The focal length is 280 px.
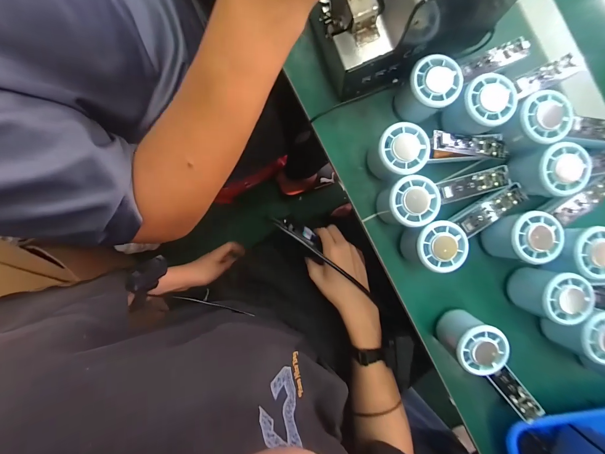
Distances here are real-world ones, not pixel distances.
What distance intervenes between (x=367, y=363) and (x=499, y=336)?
183 mm

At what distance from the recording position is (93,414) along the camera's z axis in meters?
0.157

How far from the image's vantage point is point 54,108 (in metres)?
0.211

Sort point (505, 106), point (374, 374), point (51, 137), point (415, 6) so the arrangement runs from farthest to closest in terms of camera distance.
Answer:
1. point (374, 374)
2. point (505, 106)
3. point (415, 6)
4. point (51, 137)

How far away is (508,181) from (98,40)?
0.457 meters

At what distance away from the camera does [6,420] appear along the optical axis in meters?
0.132

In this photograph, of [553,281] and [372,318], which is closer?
[553,281]

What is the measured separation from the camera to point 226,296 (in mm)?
515

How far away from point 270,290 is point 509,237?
35.0cm

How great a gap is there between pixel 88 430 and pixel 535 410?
0.463 m

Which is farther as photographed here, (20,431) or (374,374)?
(374,374)

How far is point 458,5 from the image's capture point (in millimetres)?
326

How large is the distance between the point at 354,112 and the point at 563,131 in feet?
0.743

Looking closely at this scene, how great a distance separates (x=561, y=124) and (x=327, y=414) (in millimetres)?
433

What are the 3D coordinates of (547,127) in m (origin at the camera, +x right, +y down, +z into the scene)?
(0.266, -0.108, 0.308)

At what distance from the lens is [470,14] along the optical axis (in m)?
0.328

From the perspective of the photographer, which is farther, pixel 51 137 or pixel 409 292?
pixel 409 292

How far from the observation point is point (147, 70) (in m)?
0.342

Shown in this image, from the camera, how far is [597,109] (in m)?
0.374

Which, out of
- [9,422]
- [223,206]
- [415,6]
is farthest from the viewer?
[223,206]

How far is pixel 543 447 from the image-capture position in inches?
14.87

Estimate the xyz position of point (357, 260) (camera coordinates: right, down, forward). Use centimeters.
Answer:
(8.9, 5.4, 46.0)

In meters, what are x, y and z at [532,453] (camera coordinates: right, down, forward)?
(0.308, 0.304, 0.380)
